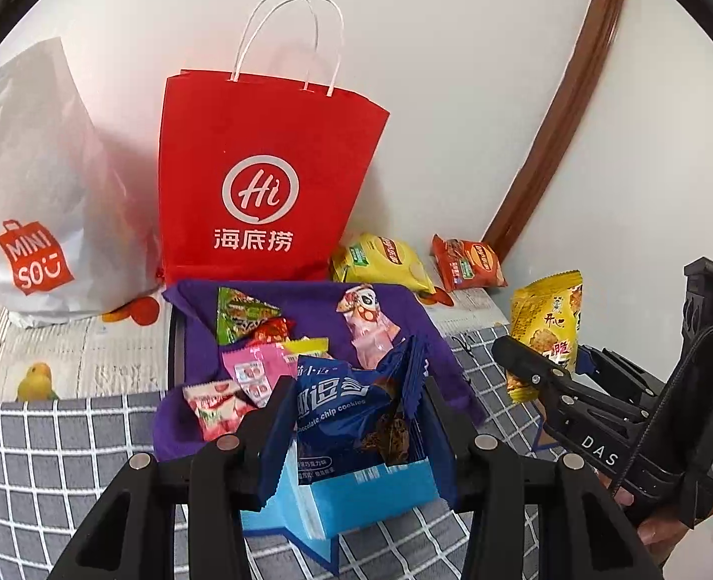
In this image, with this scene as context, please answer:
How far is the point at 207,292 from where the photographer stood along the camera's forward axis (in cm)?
34.7

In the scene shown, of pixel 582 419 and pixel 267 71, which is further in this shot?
pixel 267 71

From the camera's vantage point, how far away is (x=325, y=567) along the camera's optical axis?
0.608 feet

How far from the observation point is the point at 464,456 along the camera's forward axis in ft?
0.22

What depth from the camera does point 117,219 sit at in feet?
0.83

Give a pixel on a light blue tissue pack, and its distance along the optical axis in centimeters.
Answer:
(361, 501), 19.9 centimeters

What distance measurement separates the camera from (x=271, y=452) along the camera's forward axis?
2.97 inches

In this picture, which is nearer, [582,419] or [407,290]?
[582,419]

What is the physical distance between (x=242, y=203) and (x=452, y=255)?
42.7cm

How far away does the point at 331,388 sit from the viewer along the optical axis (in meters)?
0.11

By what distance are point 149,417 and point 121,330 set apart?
0.410ft

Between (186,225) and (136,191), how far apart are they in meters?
0.15

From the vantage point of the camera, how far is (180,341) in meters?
0.30

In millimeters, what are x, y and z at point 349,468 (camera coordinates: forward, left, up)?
(103, 3, -68)

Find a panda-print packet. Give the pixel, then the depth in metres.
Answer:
[366,323], 0.373 metres

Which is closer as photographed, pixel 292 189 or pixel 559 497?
pixel 559 497

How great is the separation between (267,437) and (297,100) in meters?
0.28

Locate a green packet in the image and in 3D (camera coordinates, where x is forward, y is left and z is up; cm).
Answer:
(239, 316), at (30.1, 12.1, -2.6)

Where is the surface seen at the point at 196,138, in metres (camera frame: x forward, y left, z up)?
(0.240, 0.152, 0.146)

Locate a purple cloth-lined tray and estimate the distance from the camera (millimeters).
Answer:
(312, 298), 412 millimeters

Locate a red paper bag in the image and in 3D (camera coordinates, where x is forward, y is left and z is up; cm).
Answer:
[262, 183], at (30.4, 10.0, 11.4)

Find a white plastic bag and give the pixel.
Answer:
(27, 198)

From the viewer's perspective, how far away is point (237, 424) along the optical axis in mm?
236
